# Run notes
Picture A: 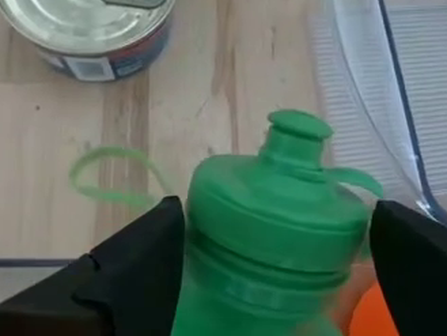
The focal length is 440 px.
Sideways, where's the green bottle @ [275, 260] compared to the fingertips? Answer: 1 millimeter to the left
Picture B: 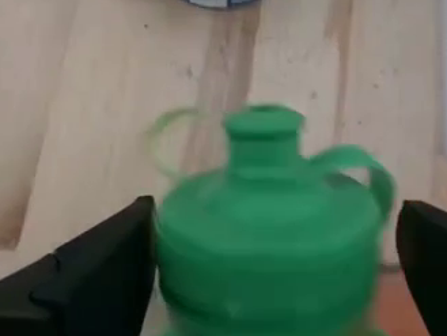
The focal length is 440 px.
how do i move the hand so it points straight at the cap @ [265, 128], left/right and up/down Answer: 4 millimeters to the left and 27 millimeters up
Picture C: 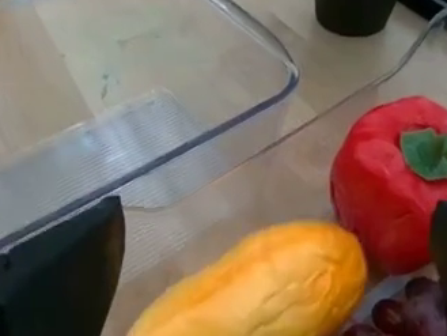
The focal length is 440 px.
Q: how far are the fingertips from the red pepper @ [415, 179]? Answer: roughly 107 millimeters
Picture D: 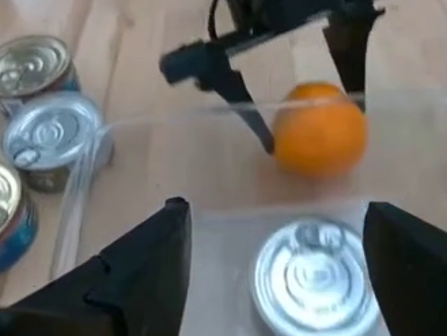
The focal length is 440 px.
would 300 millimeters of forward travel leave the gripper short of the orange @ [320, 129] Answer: nope
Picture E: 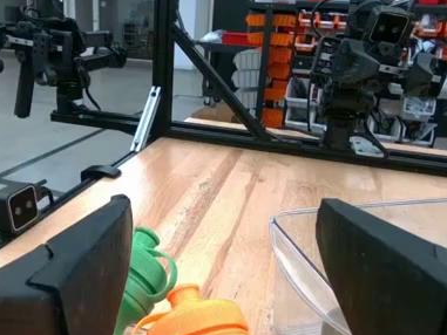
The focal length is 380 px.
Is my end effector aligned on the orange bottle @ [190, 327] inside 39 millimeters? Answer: nope
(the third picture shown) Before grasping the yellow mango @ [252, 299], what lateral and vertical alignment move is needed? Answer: 3 millimeters to the left and 66 millimeters down
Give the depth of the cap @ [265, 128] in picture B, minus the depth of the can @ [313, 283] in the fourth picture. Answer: -176 millimeters
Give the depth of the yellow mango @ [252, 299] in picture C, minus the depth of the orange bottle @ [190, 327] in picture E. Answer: 24 millimeters
